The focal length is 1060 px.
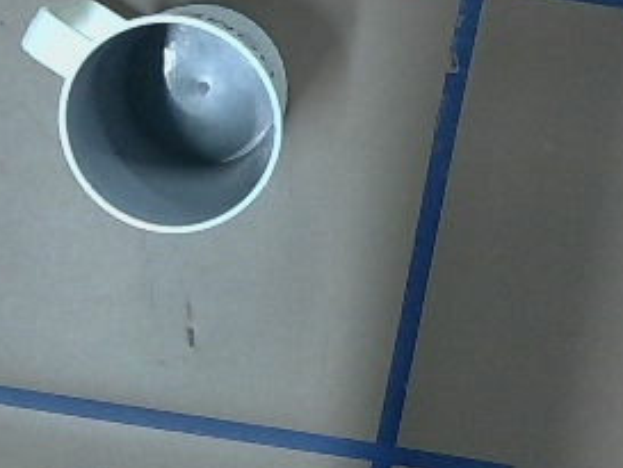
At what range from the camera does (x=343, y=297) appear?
0.509 meters

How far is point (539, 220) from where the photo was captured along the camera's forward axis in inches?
19.47

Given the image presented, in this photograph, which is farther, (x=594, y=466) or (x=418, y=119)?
(x=594, y=466)

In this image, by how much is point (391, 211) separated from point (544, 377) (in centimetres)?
11.1

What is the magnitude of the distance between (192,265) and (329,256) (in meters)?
0.065

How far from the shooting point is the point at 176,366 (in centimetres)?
52.2

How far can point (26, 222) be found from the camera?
0.503m

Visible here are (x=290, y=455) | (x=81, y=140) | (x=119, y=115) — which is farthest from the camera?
(x=290, y=455)

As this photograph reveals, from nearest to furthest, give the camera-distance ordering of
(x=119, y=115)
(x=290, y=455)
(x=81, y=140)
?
(x=81, y=140)
(x=119, y=115)
(x=290, y=455)

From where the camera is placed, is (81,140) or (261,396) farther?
(261,396)

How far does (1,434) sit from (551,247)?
0.282m

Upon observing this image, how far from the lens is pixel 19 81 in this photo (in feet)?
1.588

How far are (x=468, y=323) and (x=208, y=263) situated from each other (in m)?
0.127

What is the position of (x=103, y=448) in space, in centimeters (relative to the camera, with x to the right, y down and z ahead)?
(-10.1, 10.4, 53.5)

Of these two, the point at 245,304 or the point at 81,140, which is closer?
the point at 81,140

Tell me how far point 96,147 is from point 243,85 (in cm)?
8.7

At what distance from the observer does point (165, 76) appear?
1.579 ft

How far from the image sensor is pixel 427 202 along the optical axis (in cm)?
49.4

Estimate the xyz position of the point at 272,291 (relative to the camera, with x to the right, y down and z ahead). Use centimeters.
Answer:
(-1.8, 2.7, 50.9)

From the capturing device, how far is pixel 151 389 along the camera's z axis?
0.525 metres

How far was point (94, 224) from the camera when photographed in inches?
19.79

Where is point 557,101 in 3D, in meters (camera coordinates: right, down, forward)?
(0.113, -0.060, 0.478)

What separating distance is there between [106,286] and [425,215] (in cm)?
15.5
